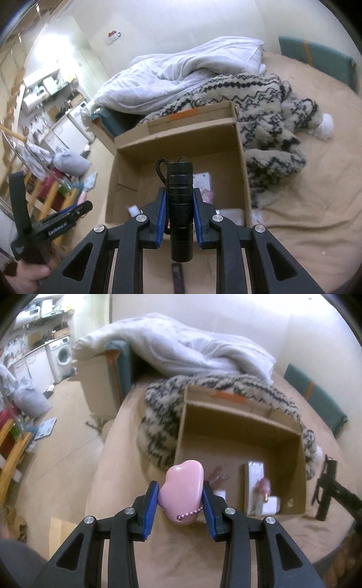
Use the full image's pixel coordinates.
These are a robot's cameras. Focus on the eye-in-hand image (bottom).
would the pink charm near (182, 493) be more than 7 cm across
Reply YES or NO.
NO

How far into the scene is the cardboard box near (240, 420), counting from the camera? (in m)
0.249 m

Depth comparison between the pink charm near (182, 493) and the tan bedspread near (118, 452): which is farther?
the tan bedspread

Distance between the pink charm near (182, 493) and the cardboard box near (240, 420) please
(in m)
0.205 m

